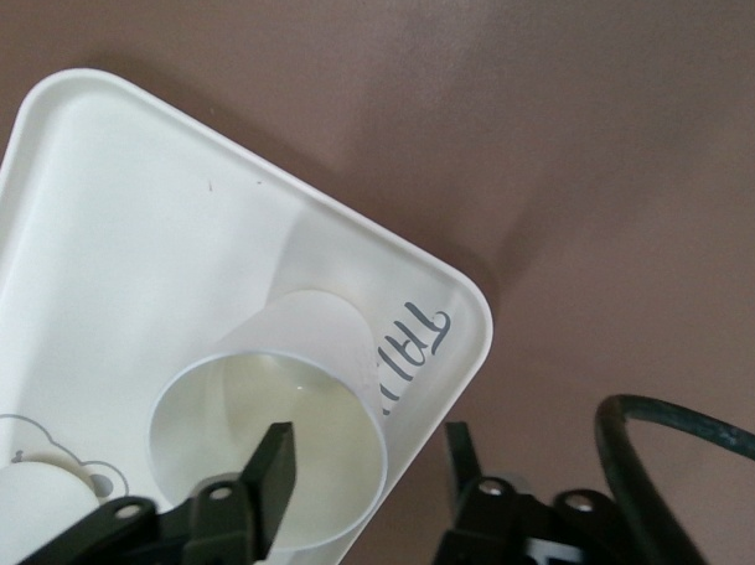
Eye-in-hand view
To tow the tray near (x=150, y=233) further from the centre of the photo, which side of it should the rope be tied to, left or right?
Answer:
left
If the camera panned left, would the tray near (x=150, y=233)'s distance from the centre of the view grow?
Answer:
no
